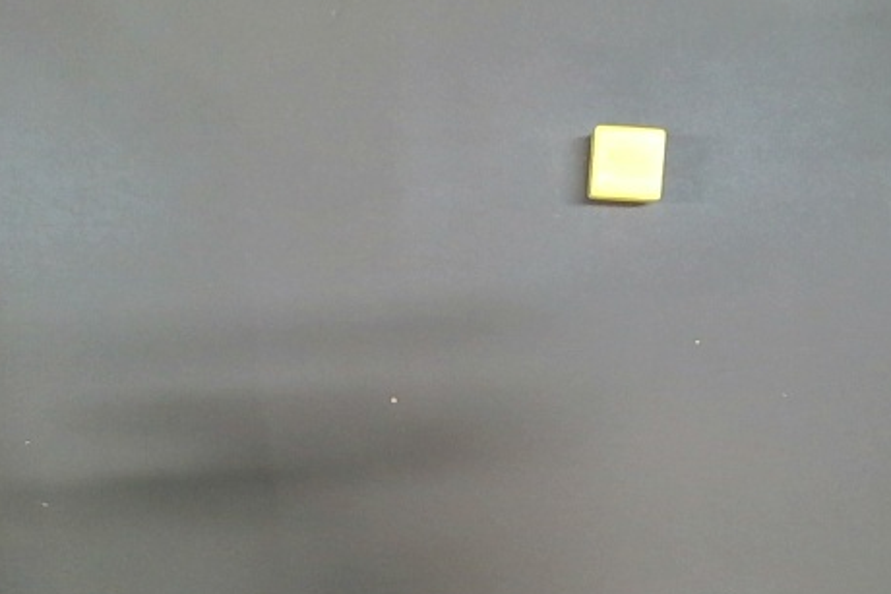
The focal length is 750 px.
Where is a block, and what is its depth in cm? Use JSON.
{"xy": [628, 165], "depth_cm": 53.0}
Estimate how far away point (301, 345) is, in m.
0.603
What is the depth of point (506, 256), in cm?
58.6
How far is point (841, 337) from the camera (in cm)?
58.6
